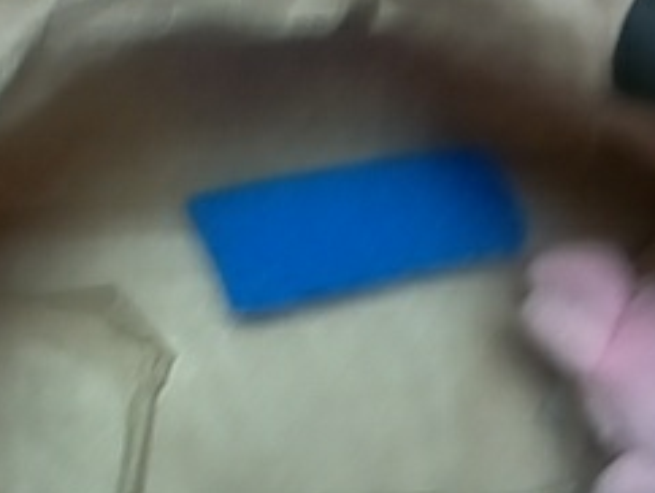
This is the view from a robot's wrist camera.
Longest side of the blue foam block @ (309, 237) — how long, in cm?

6.9 cm

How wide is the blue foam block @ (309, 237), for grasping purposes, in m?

0.030 m

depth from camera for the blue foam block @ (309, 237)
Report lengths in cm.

20.4 cm

